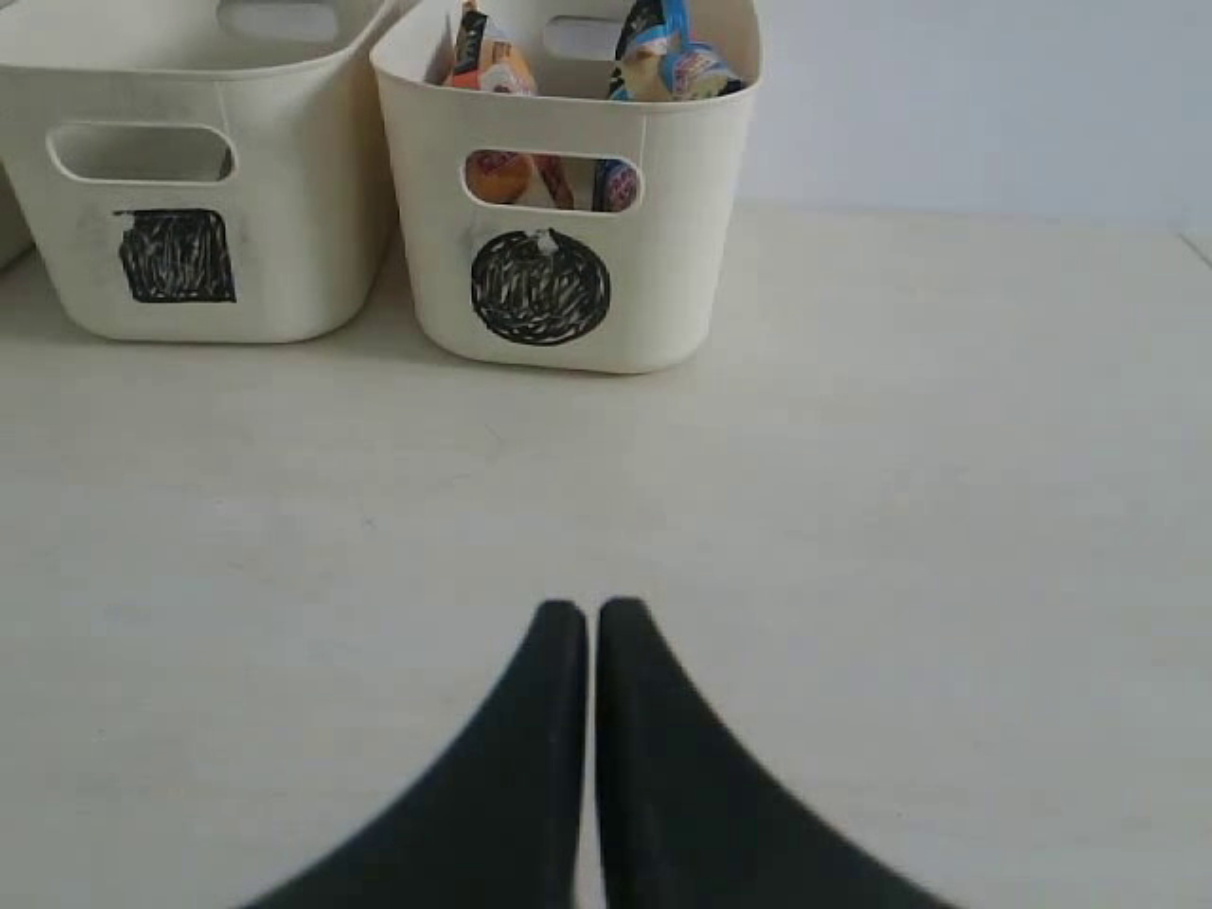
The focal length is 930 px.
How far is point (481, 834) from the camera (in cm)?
6.8
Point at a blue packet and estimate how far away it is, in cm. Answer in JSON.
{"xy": [665, 48], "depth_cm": 49.3}
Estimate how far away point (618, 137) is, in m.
0.39
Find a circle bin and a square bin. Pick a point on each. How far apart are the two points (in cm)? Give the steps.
Circle bin: pixel (569, 247), depth: about 43.1 cm
Square bin: pixel (178, 209), depth: about 41.9 cm
Offset across the image: about 17.4 cm
Depth offset = 43.1 - 41.9 = 1.2 cm
Total distance = sqrt(offset across the image^2 + depth offset^2) = sqrt(17.4^2 + 1.2^2) = 17.4 cm
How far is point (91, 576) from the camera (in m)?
0.35
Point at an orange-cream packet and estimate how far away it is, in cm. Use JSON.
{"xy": [489, 57], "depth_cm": 49.0}
